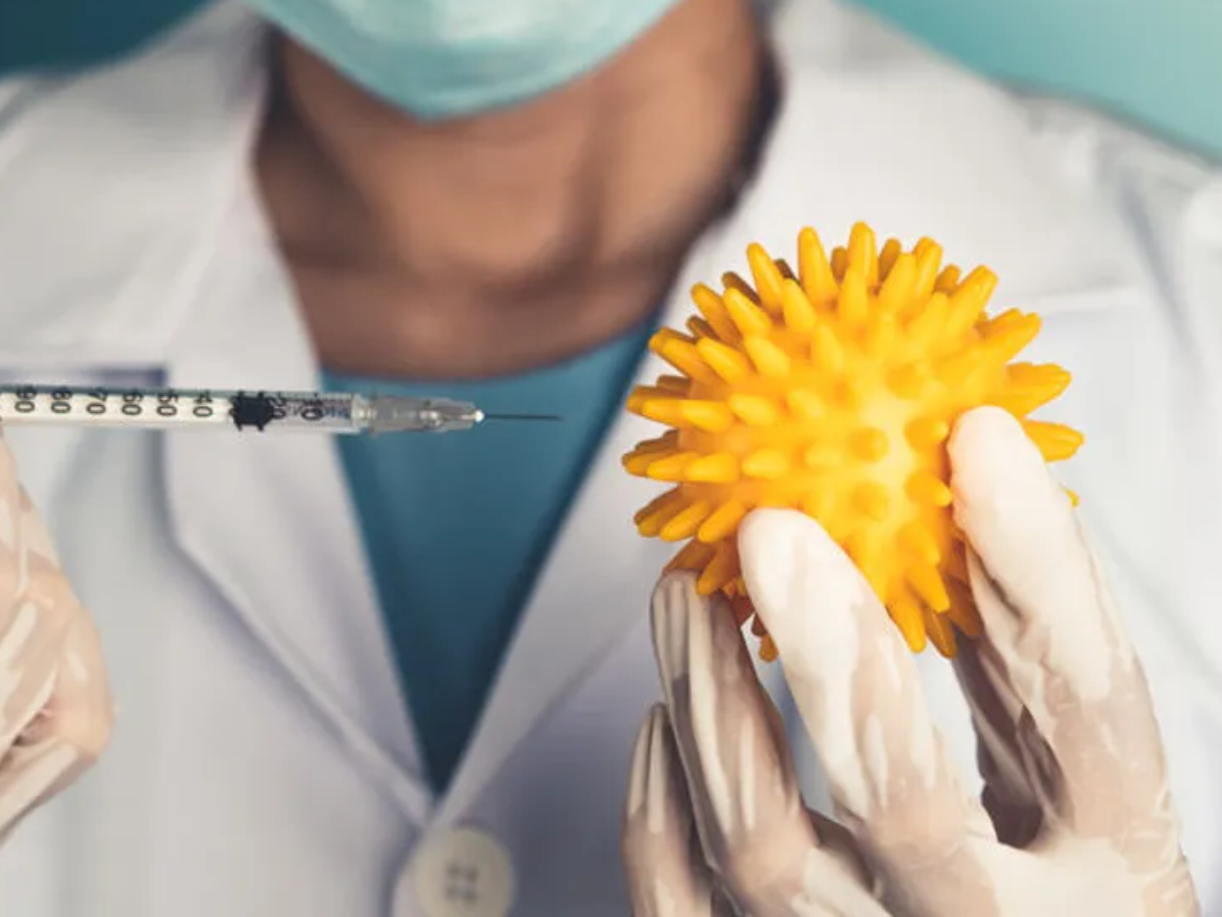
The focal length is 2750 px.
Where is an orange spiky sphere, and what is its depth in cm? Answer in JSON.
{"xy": [840, 417], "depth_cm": 40.6}
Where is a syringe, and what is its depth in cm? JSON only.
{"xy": [150, 412], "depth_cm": 46.2}
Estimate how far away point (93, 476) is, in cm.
54.3
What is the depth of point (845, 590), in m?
0.407
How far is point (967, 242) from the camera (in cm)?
53.6
